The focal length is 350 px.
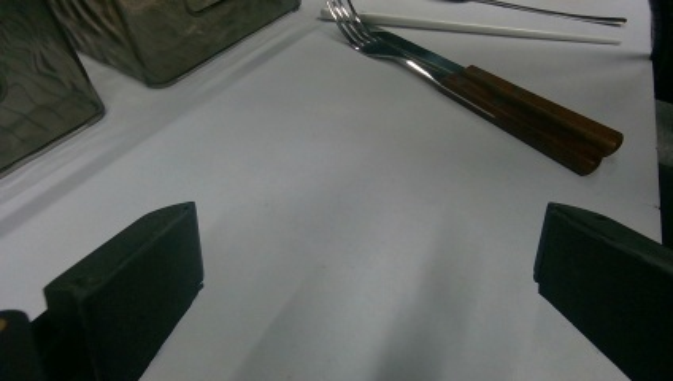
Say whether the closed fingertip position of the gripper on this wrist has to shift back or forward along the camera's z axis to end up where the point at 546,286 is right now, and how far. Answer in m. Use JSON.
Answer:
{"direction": "back", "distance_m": 0.031}

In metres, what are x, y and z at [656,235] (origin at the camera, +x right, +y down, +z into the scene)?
(0.154, 0.022, 0.165)

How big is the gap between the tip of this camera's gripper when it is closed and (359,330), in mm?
47

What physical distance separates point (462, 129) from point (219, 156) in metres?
0.139

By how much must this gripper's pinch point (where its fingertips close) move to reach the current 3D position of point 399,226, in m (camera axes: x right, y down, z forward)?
(0.019, 0.009, 0.045)

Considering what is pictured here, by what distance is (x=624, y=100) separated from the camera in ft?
0.769

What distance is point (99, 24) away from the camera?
0.185 meters

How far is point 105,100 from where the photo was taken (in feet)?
0.644

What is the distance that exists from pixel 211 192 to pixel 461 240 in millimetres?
117

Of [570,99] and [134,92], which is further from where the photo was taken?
[570,99]

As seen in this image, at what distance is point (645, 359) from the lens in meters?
0.061

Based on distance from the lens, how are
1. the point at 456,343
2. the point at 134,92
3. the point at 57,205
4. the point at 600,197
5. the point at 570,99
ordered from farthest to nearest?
the point at 570,99 → the point at 134,92 → the point at 600,197 → the point at 57,205 → the point at 456,343

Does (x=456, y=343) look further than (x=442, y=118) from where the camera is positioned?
No

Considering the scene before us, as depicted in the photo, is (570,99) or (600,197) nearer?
(600,197)

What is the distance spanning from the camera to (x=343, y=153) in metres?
0.185

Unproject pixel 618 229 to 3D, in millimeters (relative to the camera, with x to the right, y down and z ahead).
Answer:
(58, 8, 71)

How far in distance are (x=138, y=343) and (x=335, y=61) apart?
0.215 m

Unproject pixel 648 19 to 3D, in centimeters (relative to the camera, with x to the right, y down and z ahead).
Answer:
(29.0, -15.9, 31.9)

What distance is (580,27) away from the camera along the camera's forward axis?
301 millimetres

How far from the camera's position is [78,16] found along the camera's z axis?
0.626 feet

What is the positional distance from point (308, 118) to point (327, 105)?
0.016 meters

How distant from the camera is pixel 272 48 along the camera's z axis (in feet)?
0.799

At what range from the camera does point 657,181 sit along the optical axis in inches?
7.39

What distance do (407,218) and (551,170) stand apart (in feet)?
0.302

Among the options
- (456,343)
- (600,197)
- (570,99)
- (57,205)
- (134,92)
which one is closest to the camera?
(456,343)

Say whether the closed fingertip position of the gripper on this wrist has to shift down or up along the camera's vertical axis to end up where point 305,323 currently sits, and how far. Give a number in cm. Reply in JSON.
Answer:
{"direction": "down", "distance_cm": 4.2}

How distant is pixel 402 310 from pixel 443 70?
6.49 inches
